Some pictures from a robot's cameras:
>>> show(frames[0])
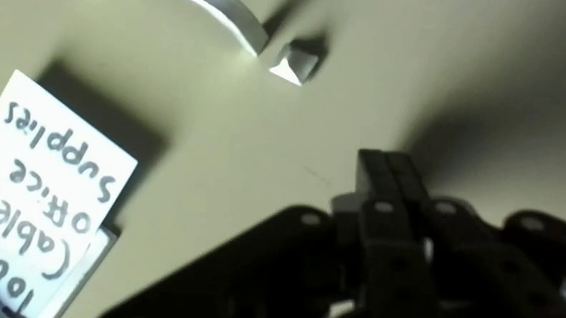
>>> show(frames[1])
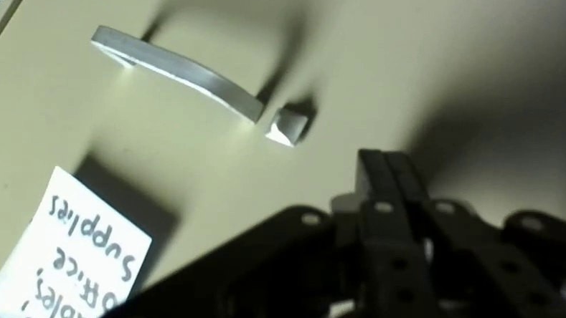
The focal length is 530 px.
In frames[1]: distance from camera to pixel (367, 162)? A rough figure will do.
0.16 m
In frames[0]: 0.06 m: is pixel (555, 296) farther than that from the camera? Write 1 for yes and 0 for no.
1
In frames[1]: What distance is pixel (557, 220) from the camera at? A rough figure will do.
0.12 m
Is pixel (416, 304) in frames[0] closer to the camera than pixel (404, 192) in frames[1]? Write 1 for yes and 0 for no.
1
